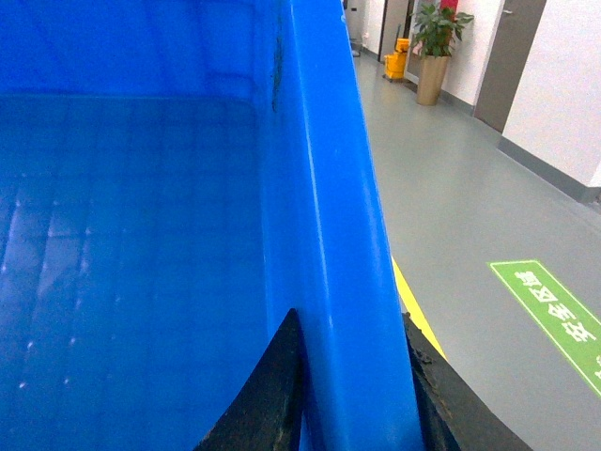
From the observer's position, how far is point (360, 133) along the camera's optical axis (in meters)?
0.085

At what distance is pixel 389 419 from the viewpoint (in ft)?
0.213

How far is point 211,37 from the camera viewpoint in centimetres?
21.8

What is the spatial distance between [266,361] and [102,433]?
16.9 cm

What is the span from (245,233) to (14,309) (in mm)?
137

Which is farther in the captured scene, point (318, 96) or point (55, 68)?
point (55, 68)

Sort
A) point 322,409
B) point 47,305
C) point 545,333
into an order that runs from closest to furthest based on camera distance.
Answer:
point 322,409 < point 47,305 < point 545,333

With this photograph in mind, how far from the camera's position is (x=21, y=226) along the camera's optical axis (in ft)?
0.753

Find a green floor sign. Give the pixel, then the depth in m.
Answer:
(559, 319), 1.419 m

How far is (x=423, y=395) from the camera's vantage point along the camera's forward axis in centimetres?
7.2

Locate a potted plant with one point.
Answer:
(438,47)

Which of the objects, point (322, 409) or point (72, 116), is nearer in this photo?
point (322, 409)

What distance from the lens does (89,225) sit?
22.8 cm

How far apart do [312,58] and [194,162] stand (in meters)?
0.174

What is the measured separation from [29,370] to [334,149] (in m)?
0.215

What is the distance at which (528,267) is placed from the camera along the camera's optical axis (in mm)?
1675

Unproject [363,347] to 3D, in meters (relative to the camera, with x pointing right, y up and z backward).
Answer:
(0.010, -0.021, -0.069)

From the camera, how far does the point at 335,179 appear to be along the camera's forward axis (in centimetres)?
7.9

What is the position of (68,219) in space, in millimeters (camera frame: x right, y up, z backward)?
(-146, 8, -230)
